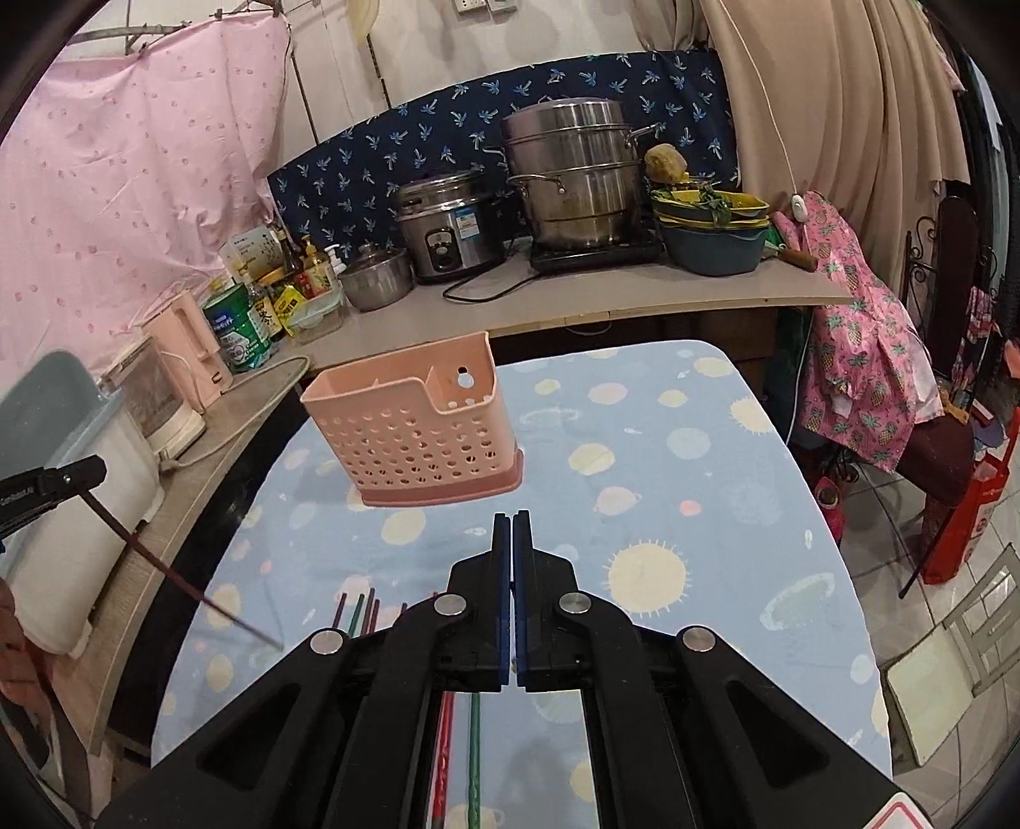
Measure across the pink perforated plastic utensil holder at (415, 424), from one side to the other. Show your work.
Actual size ≈ 16.1 cm
Edge pixels: (394, 352), (430, 504)
Apparent size = √((430 − 394)² + (504 − 352)²) = 156 px
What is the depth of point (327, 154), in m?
0.911
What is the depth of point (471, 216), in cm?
82.0
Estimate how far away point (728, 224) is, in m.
0.543
